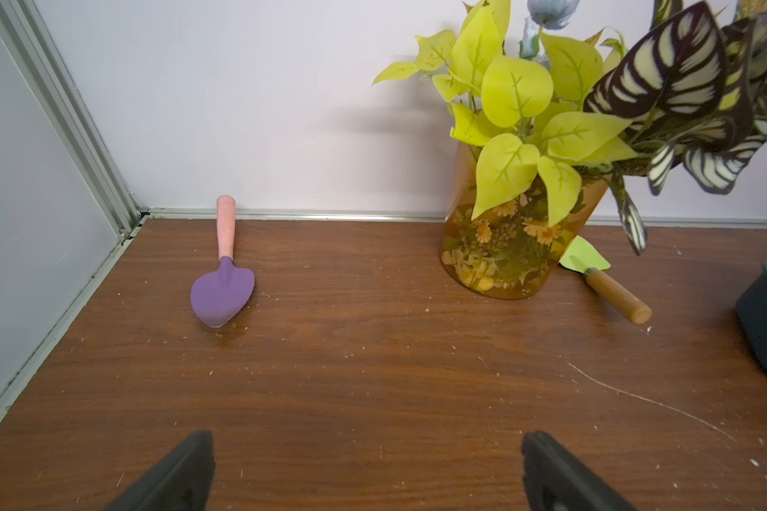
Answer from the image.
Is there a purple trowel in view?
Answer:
Yep.
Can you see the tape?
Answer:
Nope.
